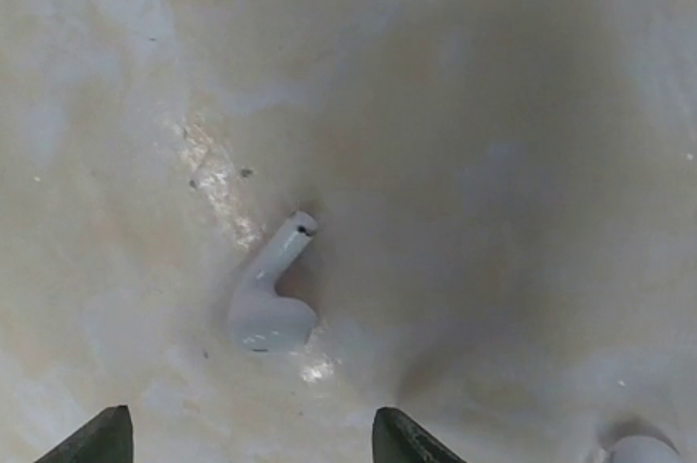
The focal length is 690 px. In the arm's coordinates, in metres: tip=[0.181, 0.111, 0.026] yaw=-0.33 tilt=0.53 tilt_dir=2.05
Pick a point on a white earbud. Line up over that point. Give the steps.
White earbud: at (274, 320)
Where the gripper would land: (282, 380)
Error right in the picture ≈ 0.000 m
Error up in the picture ≈ 0.020 m
Picture right, in the arm's axes = (cos(yaw), sin(yaw)) = (cos(-0.33), sin(-0.33)) = (0.946, -0.324)
Picture up, in the arm's axes = (-sin(yaw), cos(yaw)) = (0.324, 0.946)
Move = error right × picture right + error up × picture up = 0.000 × (0.946, -0.324) + 0.020 × (0.324, 0.946) = (0.006, 0.019) m
New position = tip + move = (0.181, 0.111) + (0.006, 0.019) = (0.187, 0.130) m
Length of the move = √(0.006² + 0.019²) = 0.01992 m
Lined up to begin with (within 0.02 m)? 0.01992 < 0.02, so yes
